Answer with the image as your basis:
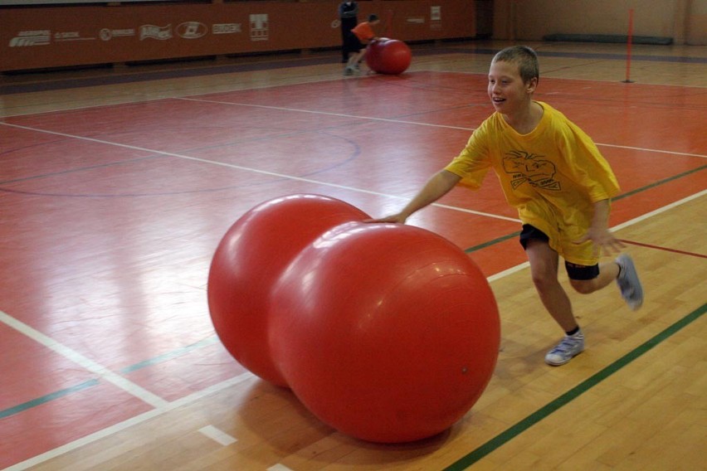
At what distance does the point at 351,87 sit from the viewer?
16.4 metres

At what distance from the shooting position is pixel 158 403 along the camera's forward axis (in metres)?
3.87

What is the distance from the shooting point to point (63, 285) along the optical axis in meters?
5.52

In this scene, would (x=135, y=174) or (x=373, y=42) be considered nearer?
(x=135, y=174)

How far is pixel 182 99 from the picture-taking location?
15.0m

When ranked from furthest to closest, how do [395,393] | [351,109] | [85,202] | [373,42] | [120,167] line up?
[373,42] → [351,109] → [120,167] → [85,202] → [395,393]

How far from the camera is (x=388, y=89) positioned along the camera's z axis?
52.4ft

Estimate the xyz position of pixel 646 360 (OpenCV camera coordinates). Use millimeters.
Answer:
(1489, 634, 4180)

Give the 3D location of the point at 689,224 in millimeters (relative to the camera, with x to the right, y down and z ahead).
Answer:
(2663, -89, 6535)

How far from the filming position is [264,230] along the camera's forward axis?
12.3 feet

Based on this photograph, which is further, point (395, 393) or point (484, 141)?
point (484, 141)

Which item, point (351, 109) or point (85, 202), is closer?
point (85, 202)

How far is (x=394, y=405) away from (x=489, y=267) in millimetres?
2680

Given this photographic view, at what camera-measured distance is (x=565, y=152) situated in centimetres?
384

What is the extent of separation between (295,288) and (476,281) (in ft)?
2.43

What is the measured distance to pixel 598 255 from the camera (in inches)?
161

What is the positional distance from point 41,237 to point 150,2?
15.0 m

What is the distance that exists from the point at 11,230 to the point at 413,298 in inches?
193

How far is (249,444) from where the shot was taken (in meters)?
3.48

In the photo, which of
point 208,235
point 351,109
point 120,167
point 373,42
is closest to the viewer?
point 208,235

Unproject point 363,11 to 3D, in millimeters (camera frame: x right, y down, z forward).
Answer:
(310, -6707, 24609)

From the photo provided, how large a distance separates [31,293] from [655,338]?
387cm

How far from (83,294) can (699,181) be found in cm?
583
